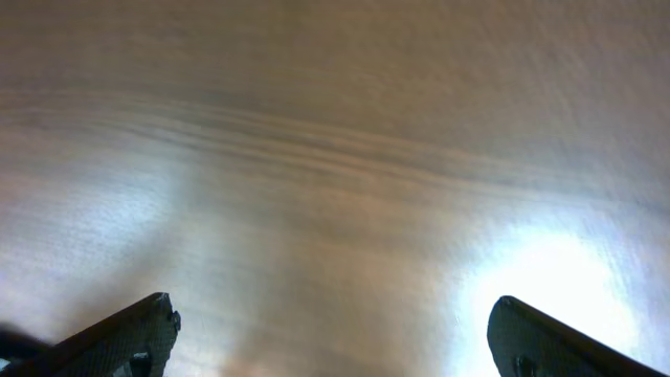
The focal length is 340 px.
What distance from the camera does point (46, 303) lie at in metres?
0.422

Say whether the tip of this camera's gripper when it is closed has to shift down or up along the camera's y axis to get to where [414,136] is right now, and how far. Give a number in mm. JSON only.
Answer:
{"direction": "up", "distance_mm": 70}

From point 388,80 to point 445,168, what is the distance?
0.234 feet

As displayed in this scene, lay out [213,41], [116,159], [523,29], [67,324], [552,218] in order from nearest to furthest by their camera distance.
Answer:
[523,29]
[552,218]
[213,41]
[116,159]
[67,324]

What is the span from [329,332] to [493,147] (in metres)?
0.216

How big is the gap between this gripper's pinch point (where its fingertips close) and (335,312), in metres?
0.224

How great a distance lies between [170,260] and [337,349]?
18.6cm

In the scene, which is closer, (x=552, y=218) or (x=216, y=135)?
(x=552, y=218)

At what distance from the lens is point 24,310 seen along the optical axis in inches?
17.37

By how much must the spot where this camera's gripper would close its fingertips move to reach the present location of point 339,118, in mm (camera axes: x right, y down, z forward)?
(6, -84, 148)

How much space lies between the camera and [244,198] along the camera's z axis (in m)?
0.288

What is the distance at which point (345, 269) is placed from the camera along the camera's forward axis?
0.286 metres

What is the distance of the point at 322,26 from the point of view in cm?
22.4

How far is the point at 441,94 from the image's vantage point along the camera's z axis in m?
0.219

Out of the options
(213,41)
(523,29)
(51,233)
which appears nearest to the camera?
(523,29)

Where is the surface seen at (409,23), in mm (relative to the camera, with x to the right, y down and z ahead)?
(48, -102, 210)

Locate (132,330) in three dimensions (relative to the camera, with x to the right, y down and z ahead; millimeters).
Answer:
(-45, 32, 75)

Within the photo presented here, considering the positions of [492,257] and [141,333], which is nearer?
[141,333]

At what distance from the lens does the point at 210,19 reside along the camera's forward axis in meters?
0.243

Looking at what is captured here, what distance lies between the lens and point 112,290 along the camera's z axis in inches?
14.91

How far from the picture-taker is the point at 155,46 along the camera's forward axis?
0.262m

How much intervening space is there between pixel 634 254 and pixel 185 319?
0.396m

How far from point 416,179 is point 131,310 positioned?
0.655ft

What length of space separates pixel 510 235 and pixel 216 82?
24.4cm

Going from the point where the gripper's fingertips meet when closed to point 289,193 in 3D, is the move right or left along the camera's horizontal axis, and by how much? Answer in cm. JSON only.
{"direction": "left", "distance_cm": 3.4}

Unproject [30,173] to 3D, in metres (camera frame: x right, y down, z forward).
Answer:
(-0.311, -0.014, 0.347)
